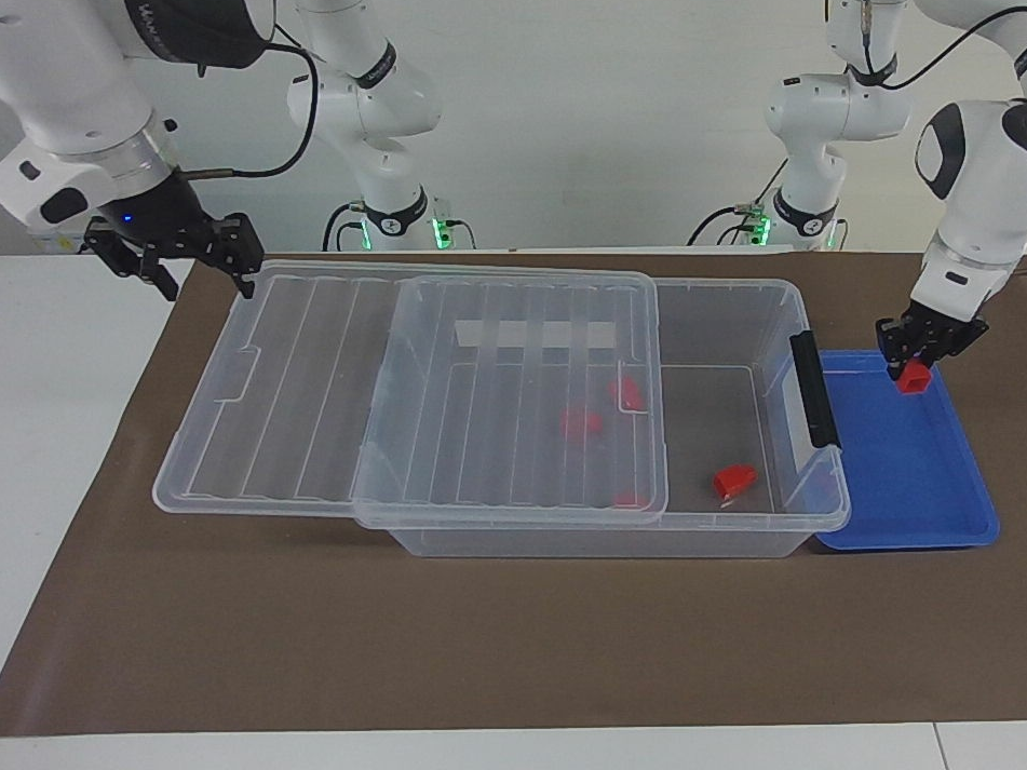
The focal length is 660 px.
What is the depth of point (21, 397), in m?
1.035
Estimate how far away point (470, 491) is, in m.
0.763
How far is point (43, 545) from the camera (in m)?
0.898
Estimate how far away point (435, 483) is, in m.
0.765
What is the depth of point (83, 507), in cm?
92.8
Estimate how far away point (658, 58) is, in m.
1.592
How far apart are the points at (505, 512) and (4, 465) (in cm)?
79.1
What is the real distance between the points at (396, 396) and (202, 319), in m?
0.528
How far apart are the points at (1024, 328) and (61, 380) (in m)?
1.610
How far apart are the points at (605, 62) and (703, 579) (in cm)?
125.7
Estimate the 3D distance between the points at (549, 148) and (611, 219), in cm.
31.1
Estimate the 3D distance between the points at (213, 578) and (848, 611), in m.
0.839
